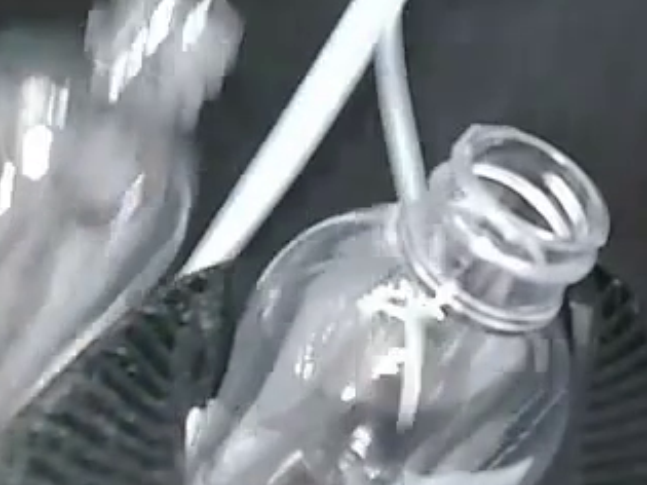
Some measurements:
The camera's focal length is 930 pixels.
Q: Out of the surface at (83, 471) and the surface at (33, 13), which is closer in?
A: surface at (83, 471)
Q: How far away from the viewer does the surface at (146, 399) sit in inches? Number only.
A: 4.3
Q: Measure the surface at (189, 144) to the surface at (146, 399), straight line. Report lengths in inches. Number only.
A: 2.4
